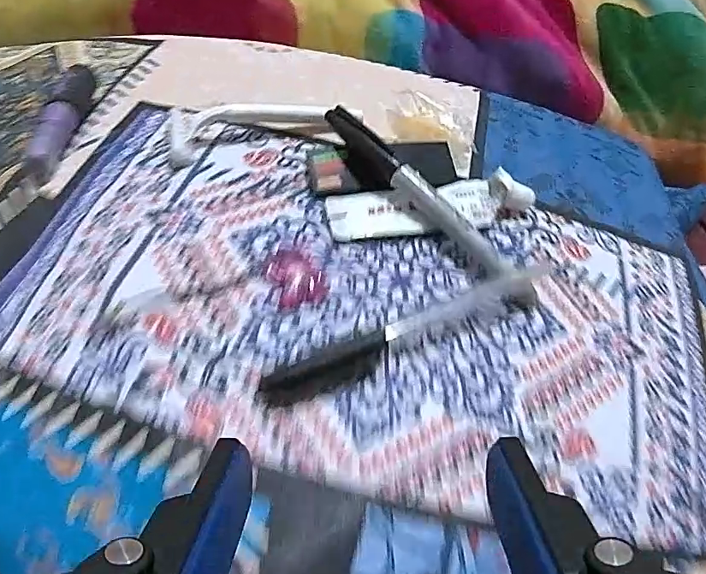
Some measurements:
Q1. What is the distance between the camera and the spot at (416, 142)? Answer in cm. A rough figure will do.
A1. 27 cm

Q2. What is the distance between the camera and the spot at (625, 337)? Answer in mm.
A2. 219 mm

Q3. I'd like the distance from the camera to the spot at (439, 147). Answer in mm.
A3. 266 mm

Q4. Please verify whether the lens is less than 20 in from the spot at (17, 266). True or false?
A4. true

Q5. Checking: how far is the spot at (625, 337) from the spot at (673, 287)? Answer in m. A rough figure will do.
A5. 0.06 m

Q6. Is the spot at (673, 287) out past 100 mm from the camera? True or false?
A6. true

